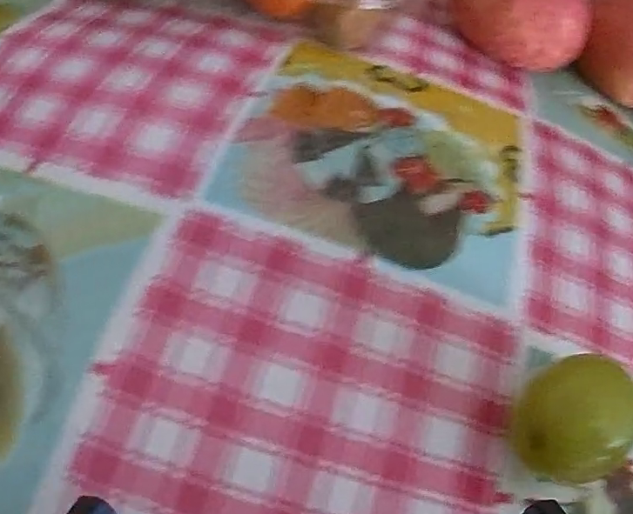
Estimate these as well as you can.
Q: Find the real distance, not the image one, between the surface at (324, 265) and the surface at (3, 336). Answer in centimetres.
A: Approx. 10.6 centimetres.
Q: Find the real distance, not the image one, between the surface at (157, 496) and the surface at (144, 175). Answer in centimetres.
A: Approx. 10.9 centimetres.
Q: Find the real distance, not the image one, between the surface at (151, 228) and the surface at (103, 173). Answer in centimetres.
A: Approx. 3.1 centimetres.
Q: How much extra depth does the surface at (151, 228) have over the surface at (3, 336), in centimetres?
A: Approx. 3.0 centimetres.
